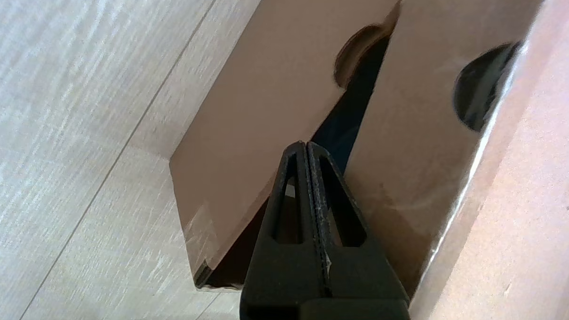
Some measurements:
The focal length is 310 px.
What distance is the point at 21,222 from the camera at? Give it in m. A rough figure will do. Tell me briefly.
Close to 0.25 m.
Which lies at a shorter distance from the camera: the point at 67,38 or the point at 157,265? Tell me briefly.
It looks like the point at 67,38 is nearer.
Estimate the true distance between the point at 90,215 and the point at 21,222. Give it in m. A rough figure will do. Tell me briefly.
It's about 0.05 m.
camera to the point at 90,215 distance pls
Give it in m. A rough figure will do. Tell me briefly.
I'd say 0.28 m.
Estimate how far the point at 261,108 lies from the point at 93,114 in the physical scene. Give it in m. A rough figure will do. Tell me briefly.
I'd say 0.13 m.
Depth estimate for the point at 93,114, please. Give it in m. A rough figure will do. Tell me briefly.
The camera is 0.22 m from the point at 93,114.
